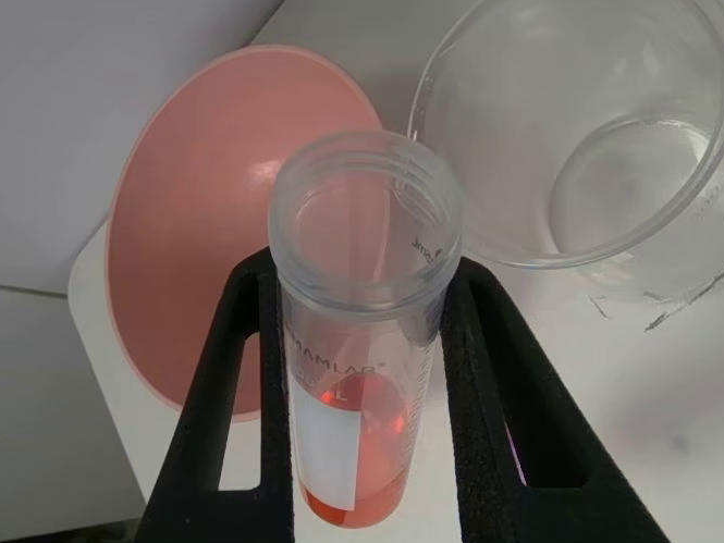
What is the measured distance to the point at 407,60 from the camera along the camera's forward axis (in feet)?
1.09

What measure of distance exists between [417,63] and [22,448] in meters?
0.49

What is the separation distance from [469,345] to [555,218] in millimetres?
189

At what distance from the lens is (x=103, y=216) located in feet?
1.42

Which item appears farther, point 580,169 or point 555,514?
point 580,169

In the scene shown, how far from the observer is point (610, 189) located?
0.897 feet

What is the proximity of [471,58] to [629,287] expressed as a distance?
0.369 feet

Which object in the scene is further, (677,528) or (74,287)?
(74,287)

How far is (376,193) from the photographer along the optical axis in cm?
11.7

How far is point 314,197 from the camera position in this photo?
0.12 m

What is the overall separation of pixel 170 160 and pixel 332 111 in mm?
85

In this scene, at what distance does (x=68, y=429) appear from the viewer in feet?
2.02

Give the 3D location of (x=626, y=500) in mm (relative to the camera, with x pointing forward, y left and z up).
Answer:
(77, -28, -25)

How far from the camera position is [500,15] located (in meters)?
0.20

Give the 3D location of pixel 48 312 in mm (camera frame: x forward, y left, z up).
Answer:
(473, 219, -29)

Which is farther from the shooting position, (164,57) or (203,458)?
(164,57)

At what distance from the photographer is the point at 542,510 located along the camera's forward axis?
0.249 feet

